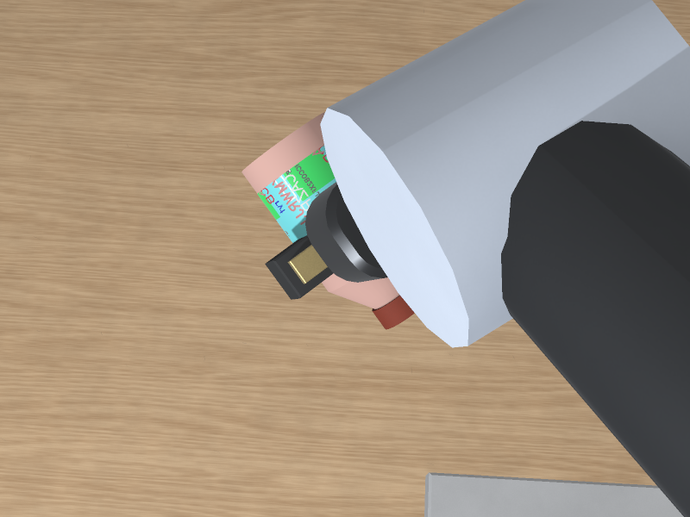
Of the two, the point at x=516, y=252 and the point at x=8, y=368, which is closest to the camera?
Answer: point at x=516, y=252
Which has the lower depth value, the point at x=348, y=444 or the point at x=626, y=246?
Answer: point at x=626, y=246
Tell me: the point at x=674, y=248 or the point at x=279, y=158, which is nearer the camera?
Answer: point at x=674, y=248
Guess how far the point at x=329, y=274 is from the lens. In centimetres, please. Number only.
Answer: 48.6
What is the Euclidean distance between the point at x=329, y=274 and the point at x=8, y=368? In centimetres, please. Number only.
Answer: 114.7
